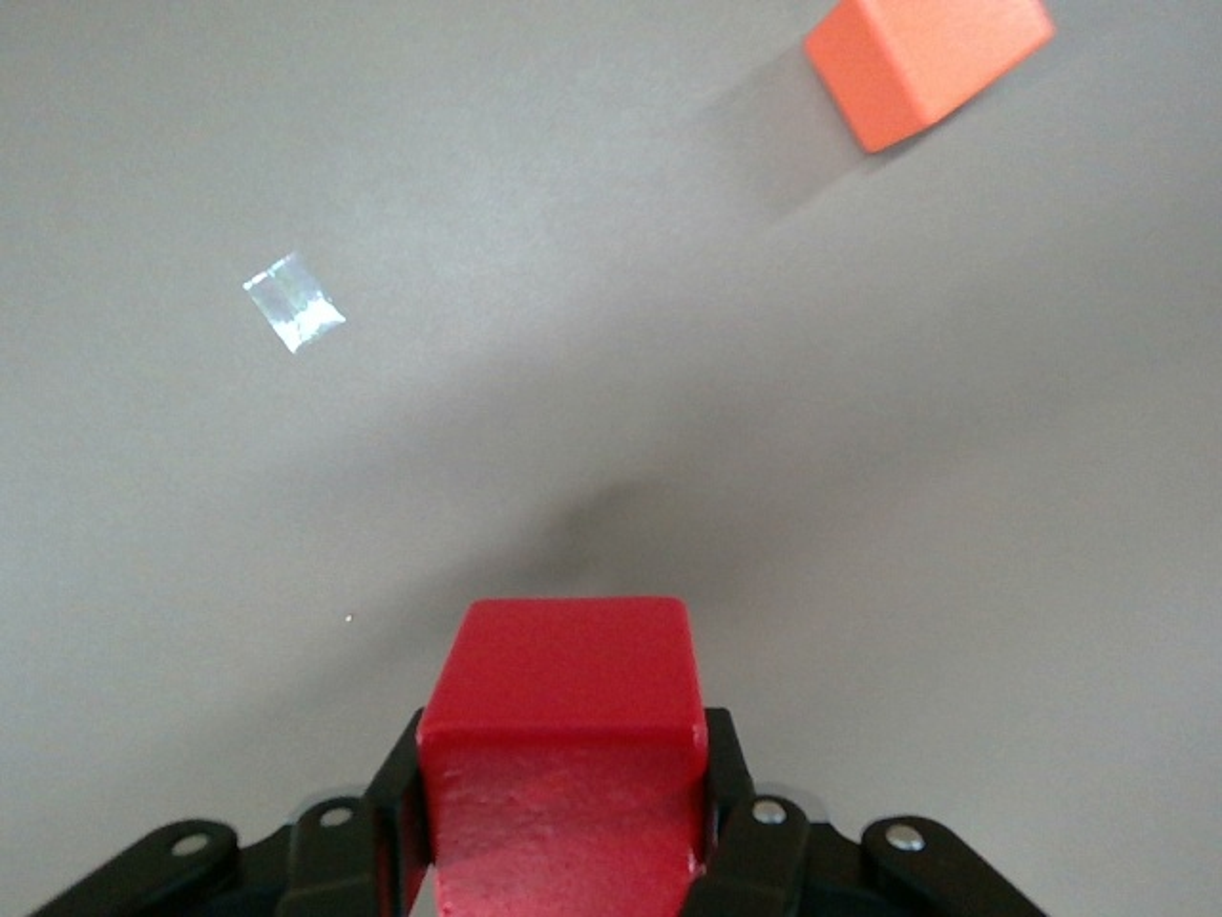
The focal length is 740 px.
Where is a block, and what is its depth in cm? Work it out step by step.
Location: (562, 734)
Opposite edges: (421, 757), (705, 757)
Size in the image = 705 - 421 = 284 px
Physical size: about 4.9 cm
Depth = focal length * physical size / size in the image = 740 * 4.9 / 284 = 12.8 cm
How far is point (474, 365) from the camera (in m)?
0.286
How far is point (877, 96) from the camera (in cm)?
25.6
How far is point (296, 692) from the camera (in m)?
0.305
